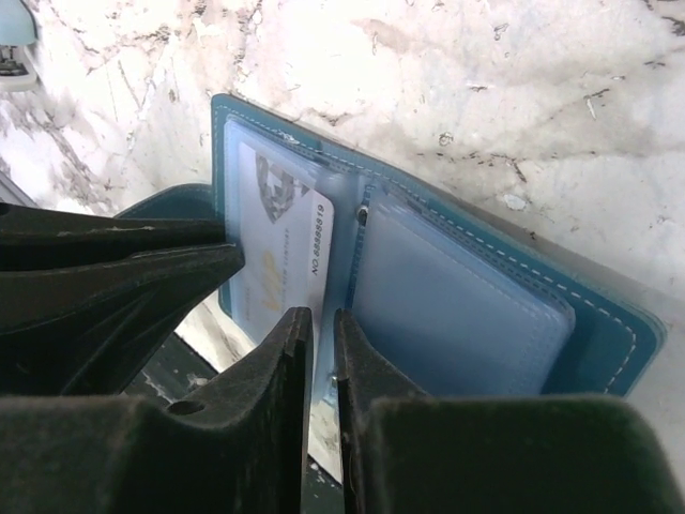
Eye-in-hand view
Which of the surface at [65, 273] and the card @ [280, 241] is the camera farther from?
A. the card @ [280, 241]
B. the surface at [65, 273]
A.
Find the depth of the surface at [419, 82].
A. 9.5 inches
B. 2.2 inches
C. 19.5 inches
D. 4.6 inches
D.
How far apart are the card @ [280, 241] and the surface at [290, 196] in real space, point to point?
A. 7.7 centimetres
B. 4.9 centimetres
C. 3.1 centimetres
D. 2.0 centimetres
D.
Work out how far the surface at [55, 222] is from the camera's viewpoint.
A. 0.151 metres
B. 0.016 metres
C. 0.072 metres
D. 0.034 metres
A.
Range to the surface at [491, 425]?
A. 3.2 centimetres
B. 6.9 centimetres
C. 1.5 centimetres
A.
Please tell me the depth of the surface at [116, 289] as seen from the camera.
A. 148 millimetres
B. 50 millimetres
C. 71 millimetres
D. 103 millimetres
A.
